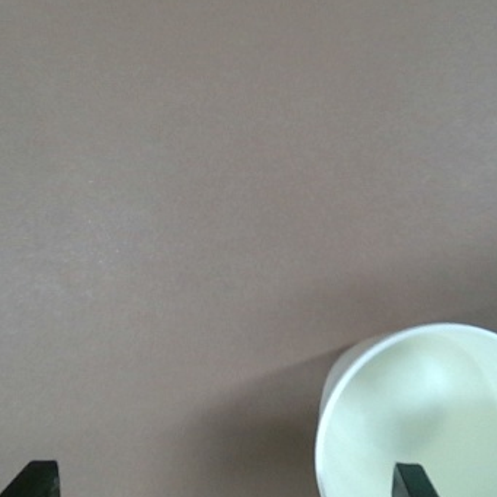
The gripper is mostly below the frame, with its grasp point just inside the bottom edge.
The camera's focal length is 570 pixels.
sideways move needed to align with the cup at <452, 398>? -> Right: 3.6 inches.
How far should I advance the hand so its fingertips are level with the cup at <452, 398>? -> 2.9 inches.
